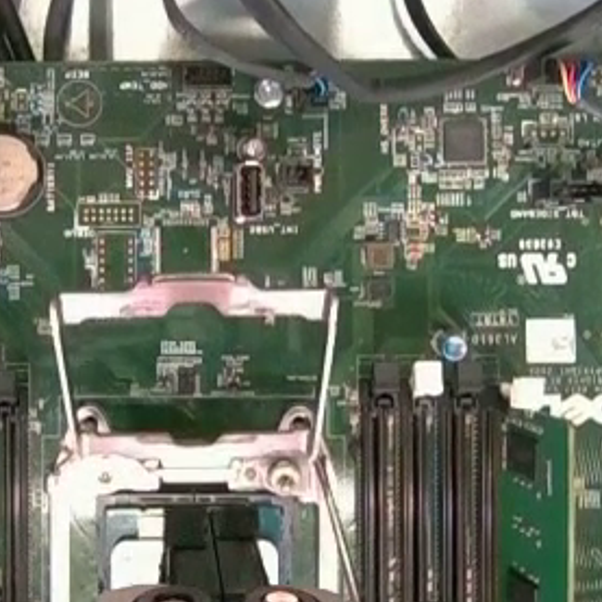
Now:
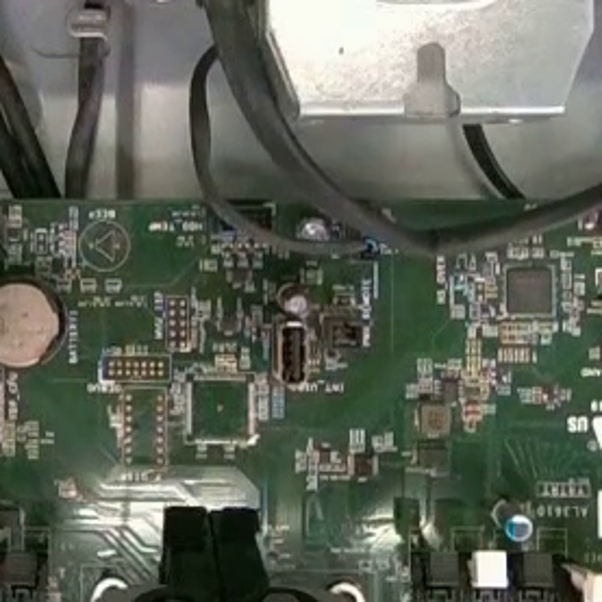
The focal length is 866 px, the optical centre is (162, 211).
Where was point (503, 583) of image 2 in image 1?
[439, 391]
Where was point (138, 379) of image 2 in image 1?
[110, 224]
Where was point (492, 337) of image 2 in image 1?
[430, 183]
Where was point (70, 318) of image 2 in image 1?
[48, 169]
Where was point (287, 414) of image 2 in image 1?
[247, 254]
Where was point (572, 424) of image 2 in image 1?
[502, 261]
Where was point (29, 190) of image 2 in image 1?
[10, 58]
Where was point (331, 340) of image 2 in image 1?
[286, 185]
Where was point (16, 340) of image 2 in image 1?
out of view
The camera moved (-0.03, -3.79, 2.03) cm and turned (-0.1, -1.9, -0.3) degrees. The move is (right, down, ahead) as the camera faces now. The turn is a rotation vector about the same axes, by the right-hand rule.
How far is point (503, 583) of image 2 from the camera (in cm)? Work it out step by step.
Same point in image 1: (439, 391)
Lens distortion: small
Corrected for the turn = (439, 391) rotated by (0.1, 1.9, 0.3) degrees = (470, 393)
Parallax in y = 393 - 583 = -190 px
Pixels from centre = 393 - 211 = 182 px
Depth = (focal length * move down - pixels from centre * move ahead) / parallax = (866 * (-3.79) - 182 * 2.03) / (-190) = (-3282.14 - 369.46) / (-190) = -3651.6 / (-190) = 19.2 cm
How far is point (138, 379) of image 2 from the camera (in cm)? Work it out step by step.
Same point in image 1: (110, 224)
Lens distortion: small
Corrected for the turn = (110, 224) rotated by (0.1, 1.9, 0.3) degrees = (139, 222)
Parallax in y = 222 - 379 = -157 px
Pixels from centre = 222 - 211 = 11 px
Depth = (focal length * move down - pixels from centre * move ahead) / parallax = (866 * (-3.79) - 11 * 2.03) / (-157) = (-3282.14 - 22.33) / (-157) = -3304.47 / (-157) = 21.0 cm
